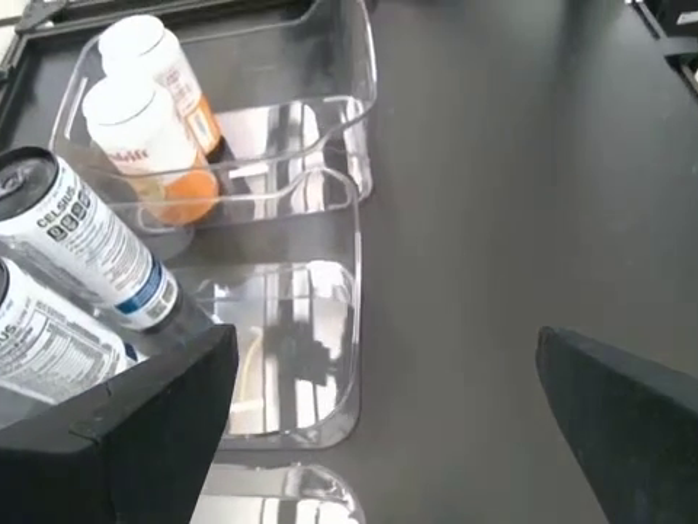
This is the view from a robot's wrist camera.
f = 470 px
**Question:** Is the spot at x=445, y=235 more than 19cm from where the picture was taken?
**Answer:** yes

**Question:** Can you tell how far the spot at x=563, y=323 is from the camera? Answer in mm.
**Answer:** Somewhere near 348mm.

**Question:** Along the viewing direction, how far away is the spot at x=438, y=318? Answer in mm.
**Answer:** The camera is 364mm from the spot at x=438, y=318.

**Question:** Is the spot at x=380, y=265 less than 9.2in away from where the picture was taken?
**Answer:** no

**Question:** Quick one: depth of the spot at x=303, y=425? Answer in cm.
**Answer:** Estimated at 33.6cm.

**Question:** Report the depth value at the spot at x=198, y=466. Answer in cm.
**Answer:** Maybe 8.6cm.

